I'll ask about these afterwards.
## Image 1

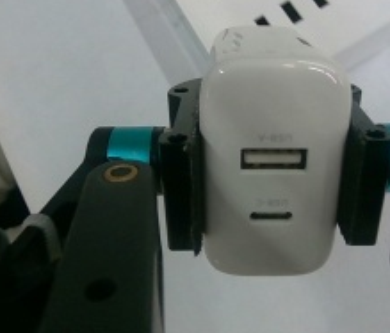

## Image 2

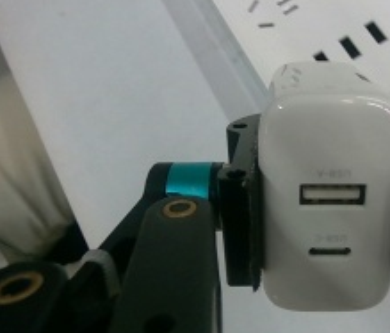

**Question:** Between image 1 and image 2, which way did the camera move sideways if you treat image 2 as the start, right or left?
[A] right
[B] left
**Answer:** [A]

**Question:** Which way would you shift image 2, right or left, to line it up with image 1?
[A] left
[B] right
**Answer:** [A]

